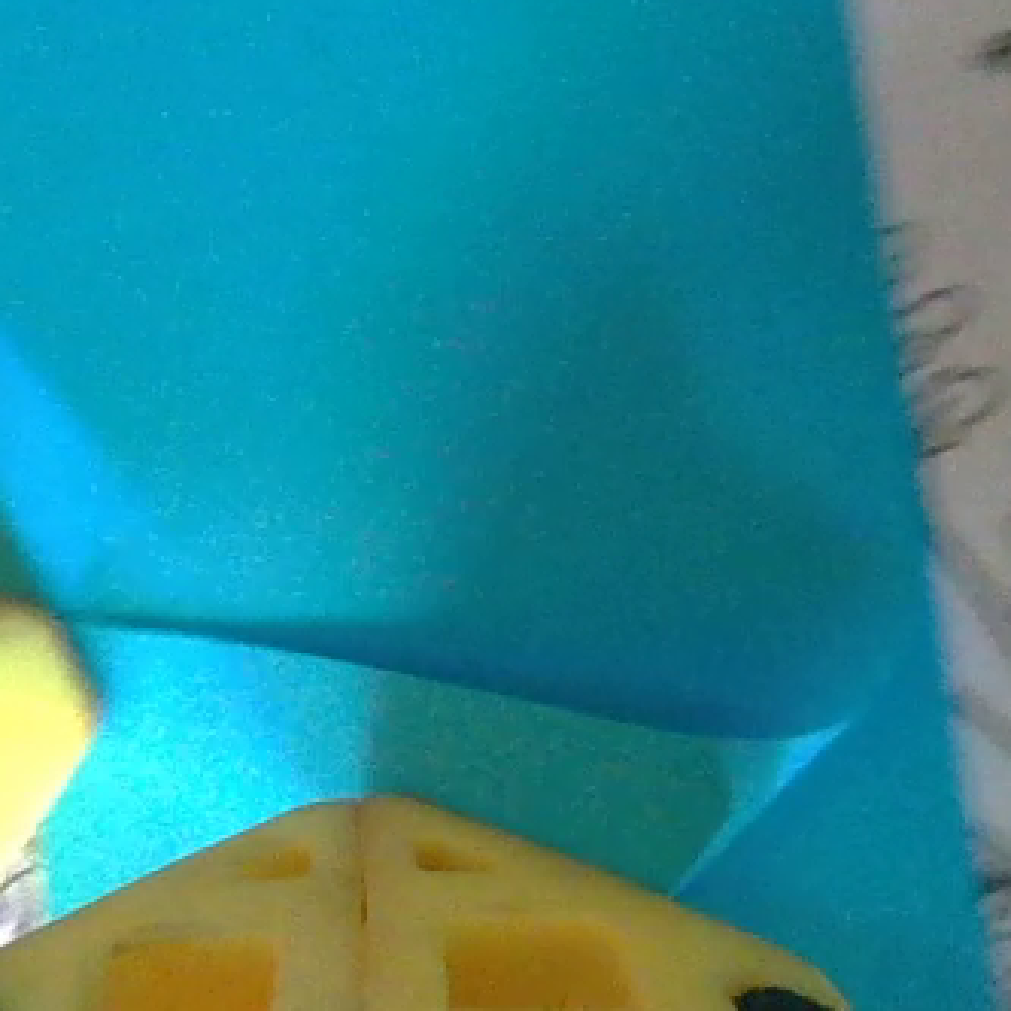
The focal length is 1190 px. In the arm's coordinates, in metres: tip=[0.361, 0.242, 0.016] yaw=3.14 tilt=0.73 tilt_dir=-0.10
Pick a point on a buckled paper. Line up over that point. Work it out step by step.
Buckled paper: pixel (341, 138)
Spot straight below the gripper: (397, 832)
Error right in the image ≈ -0.003 m
Error up in the image ≈ 0.056 m
Image right, in the arm's axes = (cos(yaw), sin(yaw)) = (cos(3.14), sin(3.14)) = (-1.000, 0.002)
Image up, in the arm's axes = (-sin(yaw), cos(yaw)) = (-0.002, -1.000)
Move = error right × image right + error up × image up = -0.003 × (-1.000, 0.002) + 0.056 × (-0.002, -1.000) = (0.003, -0.056) m
New position = tip + move = (0.361, 0.242) + (0.003, -0.056) = (0.364, 0.186) m
Distance to move = √(0.003² + (-0.056)²) = 0.056 m
Lined up before moving (within 0.02 m)? 0.056 ≥ 0.02, so no
